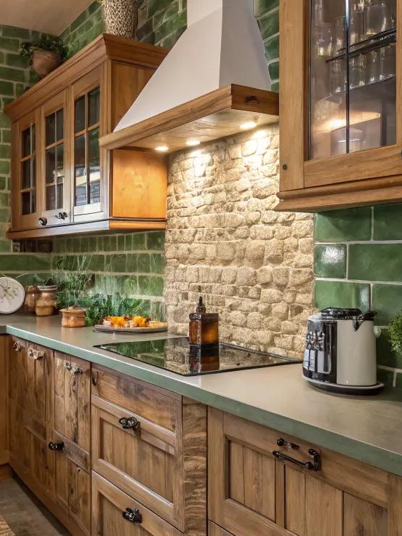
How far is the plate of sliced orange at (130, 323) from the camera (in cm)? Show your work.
Opposite edges: (95, 326), (167, 328)
Physical size: about 37.4 cm
Apparent size = sqrt((167 - 95)^2 + (328 - 326)^2) = 72 px
Focal length: about 570 px
Depth = focal length * physical size / apparent size = 570 * 37.4 / 72 = 296.1 cm
